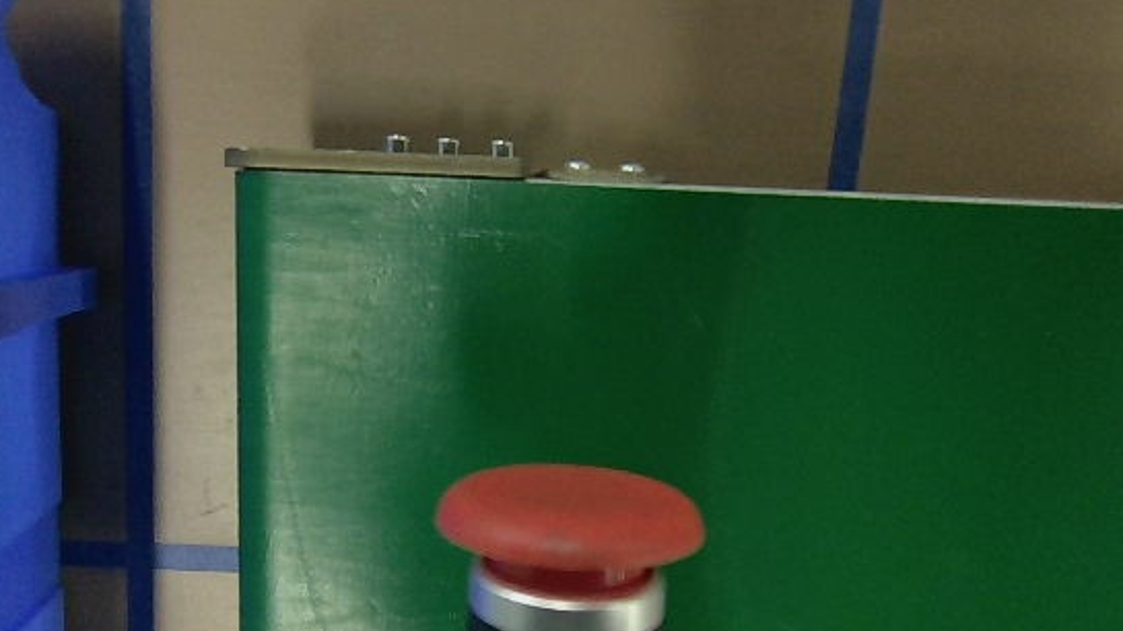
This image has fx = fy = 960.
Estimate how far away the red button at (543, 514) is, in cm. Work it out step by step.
Real size: about 4.0 cm
Edges: (441, 497), (703, 542)
Apparent size = sqrt((703 - 441)^2 + (542 - 497)^2) = 266 px
Depth = focal length * real size / apparent size = 960 * 4.0 / 266 = 14.4 cm
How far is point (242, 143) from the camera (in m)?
0.323
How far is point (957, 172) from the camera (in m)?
0.327
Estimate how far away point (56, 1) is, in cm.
31.3
